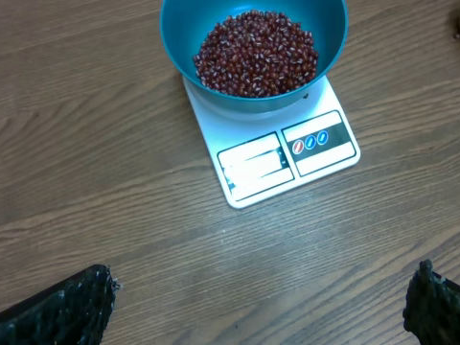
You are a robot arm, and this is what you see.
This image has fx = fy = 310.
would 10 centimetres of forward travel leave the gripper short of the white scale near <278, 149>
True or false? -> true
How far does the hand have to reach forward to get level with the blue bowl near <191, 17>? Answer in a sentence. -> Along where the gripper points, the separation between its tips and the blue bowl near <191, 17> is 278 millimetres.
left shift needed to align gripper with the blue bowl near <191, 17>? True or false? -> true
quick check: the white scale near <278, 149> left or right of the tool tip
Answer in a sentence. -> Relative to the end effector, the white scale near <278, 149> falls on the right.
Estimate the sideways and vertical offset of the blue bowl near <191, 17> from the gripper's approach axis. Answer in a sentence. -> To line the gripper up with the blue bowl near <191, 17> in its own frame, it should move 75 millimetres left and 75 millimetres up.
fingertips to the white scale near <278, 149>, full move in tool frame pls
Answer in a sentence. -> The fingertips will meet the white scale near <278, 149> after a gripper-frame move of 13 millimetres right, 50 millimetres down and 237 millimetres forward.
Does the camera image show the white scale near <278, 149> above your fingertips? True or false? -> True.
